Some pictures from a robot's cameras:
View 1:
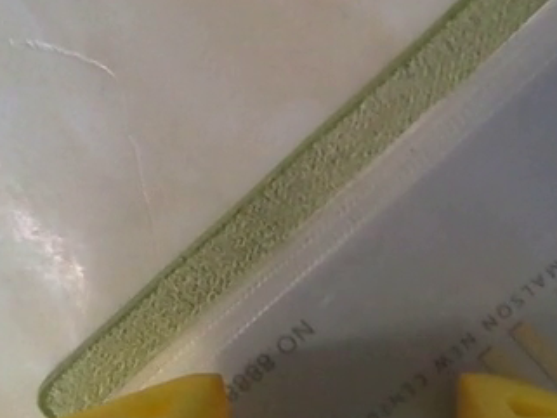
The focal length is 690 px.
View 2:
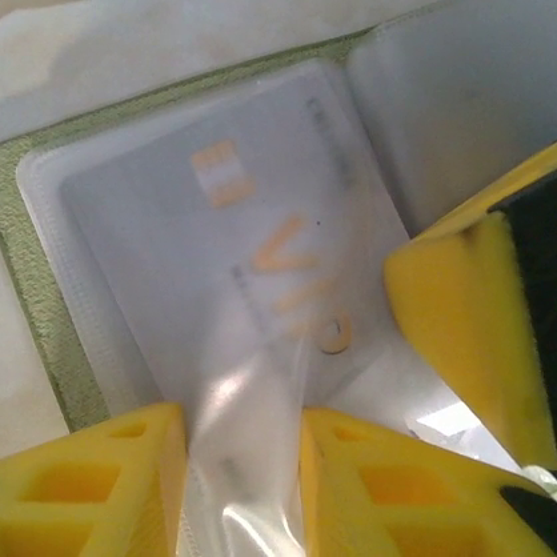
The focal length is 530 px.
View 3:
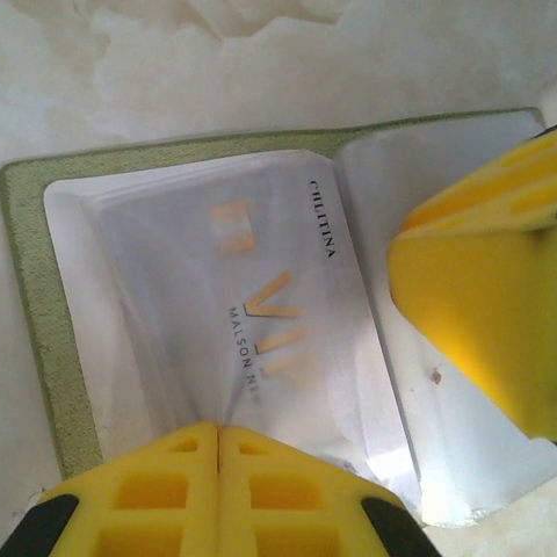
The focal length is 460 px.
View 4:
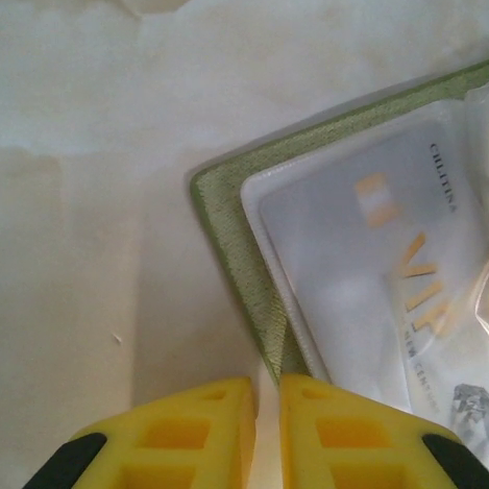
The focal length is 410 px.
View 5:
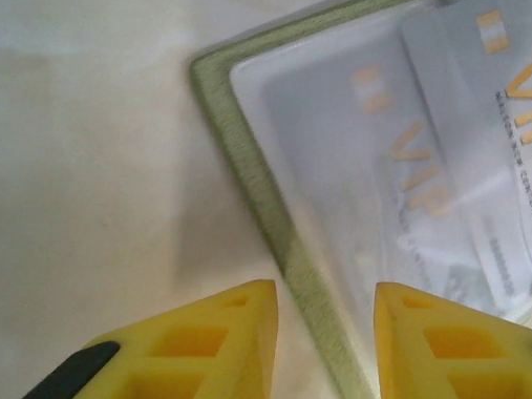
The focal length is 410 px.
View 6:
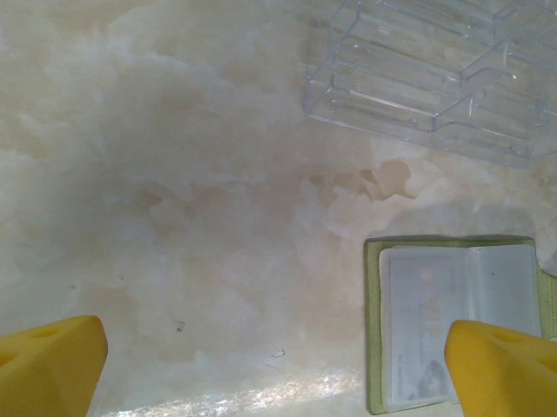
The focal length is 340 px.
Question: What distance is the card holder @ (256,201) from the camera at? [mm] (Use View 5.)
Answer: About 101 mm.

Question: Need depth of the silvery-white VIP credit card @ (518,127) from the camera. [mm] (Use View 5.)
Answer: About 118 mm.

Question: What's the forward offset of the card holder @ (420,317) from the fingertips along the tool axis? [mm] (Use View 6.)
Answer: About 94 mm.

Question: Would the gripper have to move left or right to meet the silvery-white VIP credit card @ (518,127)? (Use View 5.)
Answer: Right.

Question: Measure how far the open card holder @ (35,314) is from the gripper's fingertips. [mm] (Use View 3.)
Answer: About 46 mm.

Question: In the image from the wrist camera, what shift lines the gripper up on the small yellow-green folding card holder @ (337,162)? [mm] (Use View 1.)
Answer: Left: 1 mm, up: 31 mm.

